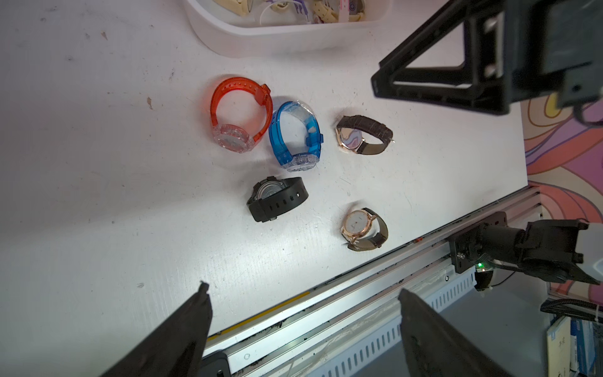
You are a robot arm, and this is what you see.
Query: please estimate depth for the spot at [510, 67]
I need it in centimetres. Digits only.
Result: 11
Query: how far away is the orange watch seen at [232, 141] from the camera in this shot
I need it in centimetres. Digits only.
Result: 21
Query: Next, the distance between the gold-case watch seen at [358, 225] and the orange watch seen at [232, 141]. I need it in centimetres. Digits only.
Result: 18
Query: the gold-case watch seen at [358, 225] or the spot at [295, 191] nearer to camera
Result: spot at [295, 191]
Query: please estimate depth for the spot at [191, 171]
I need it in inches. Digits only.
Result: 9
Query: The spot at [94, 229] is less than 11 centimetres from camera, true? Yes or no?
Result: no
